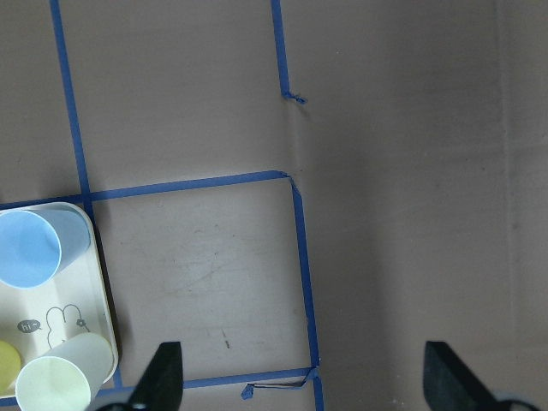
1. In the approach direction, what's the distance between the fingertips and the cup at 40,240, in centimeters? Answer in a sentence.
Looking down the gripper's axis, the fingertips are behind the cup at 40,240 by 28.6 cm.
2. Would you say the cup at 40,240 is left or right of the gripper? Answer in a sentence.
Measured against the claw, the cup at 40,240 lies left.
